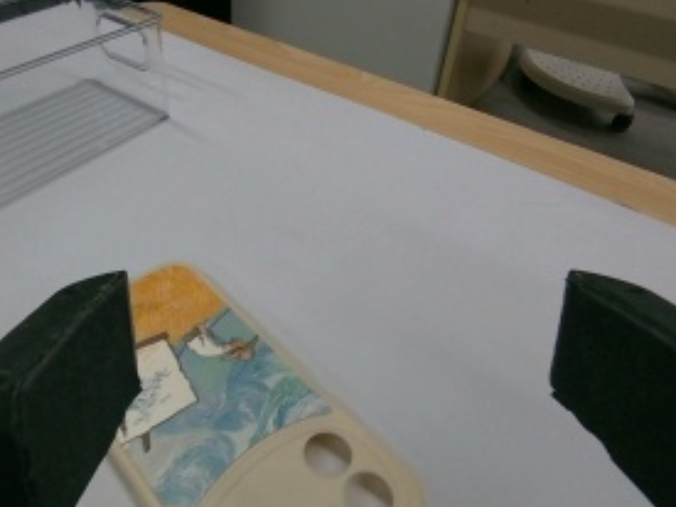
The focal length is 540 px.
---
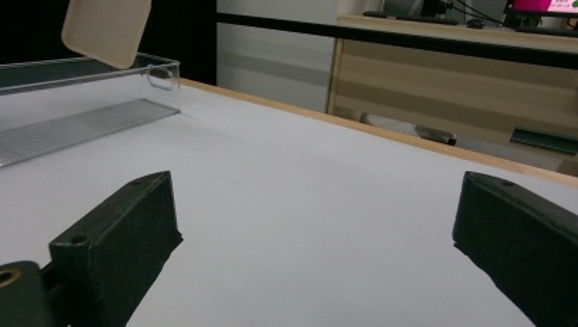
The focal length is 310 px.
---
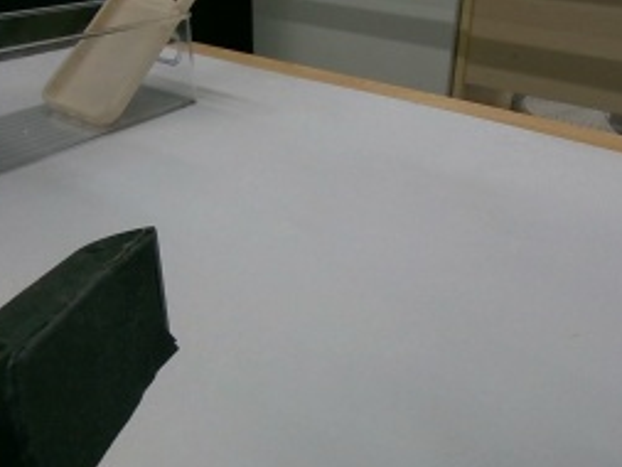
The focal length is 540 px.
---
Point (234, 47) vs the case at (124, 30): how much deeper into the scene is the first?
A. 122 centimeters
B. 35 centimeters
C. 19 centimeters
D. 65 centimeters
A
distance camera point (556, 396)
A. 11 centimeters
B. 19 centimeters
B
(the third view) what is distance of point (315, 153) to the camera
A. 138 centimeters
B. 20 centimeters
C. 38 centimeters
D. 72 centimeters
C
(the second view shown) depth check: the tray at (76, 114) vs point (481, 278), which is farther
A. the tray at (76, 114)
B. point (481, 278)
A
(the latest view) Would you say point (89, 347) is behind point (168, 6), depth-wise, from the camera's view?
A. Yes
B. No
B
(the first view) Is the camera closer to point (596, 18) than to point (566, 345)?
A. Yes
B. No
B
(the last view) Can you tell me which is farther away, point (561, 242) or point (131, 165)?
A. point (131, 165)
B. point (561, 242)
A
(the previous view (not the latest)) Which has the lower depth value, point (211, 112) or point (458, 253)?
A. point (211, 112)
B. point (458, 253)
B
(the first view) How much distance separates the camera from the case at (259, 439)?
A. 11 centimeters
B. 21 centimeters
B
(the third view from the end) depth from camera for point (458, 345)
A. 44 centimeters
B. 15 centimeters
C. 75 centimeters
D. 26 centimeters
D
